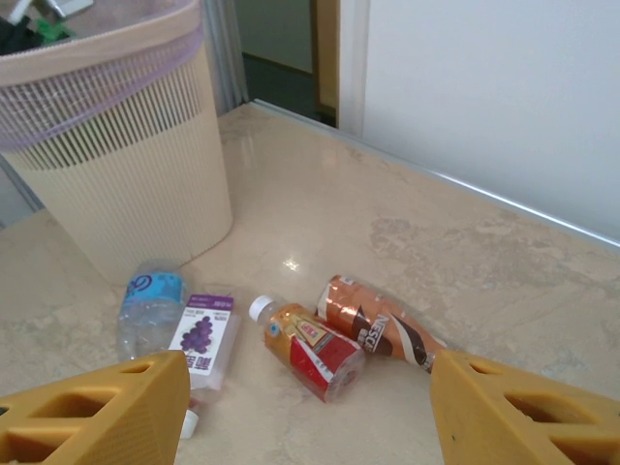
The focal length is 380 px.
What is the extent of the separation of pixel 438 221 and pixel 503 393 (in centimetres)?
52.0

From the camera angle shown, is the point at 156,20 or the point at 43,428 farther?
the point at 156,20

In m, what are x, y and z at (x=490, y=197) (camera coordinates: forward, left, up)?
(0.597, -0.287, 0.052)

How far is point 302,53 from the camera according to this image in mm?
2794

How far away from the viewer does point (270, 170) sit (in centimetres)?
67.7

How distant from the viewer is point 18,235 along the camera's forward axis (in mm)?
587

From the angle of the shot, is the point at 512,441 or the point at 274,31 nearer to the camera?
the point at 512,441

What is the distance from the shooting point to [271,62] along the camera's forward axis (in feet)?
10.070

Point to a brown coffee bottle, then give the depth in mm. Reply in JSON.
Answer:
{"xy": [383, 325], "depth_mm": 385}

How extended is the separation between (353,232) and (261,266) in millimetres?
142

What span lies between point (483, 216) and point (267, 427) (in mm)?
418

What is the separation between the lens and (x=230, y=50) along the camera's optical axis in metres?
0.823

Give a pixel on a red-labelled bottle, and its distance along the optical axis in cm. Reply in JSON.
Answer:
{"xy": [310, 351], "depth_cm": 36.3}

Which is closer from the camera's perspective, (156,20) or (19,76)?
(19,76)

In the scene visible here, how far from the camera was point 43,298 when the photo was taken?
49.7 cm

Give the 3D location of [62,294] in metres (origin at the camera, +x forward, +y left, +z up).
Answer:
(0.499, 0.323, -0.085)

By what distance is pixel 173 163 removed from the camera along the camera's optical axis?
41.7 centimetres

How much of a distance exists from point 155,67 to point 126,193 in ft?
0.442

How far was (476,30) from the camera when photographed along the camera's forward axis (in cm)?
56.1
